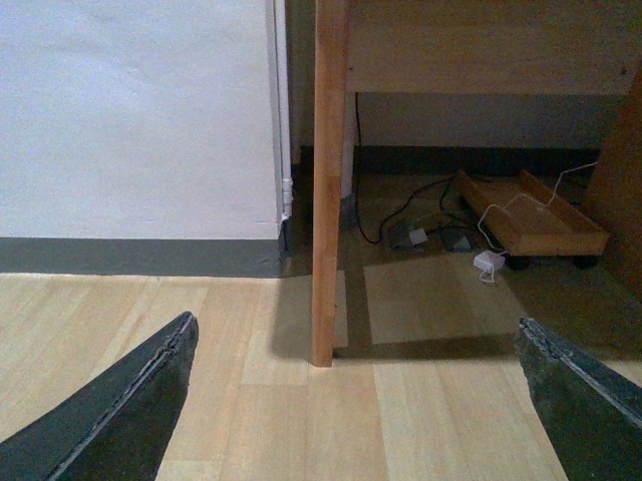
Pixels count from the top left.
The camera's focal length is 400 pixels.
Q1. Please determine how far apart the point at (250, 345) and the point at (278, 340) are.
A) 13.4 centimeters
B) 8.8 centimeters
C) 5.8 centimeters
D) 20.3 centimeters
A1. C

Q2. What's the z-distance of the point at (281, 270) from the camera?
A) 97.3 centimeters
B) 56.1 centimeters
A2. A

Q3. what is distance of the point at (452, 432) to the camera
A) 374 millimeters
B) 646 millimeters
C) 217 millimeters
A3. B

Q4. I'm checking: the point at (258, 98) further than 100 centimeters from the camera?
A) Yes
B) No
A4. B

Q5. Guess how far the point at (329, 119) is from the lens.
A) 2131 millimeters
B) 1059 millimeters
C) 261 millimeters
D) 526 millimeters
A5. D

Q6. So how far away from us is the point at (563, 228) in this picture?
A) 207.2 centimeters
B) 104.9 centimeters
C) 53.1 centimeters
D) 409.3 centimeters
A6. B

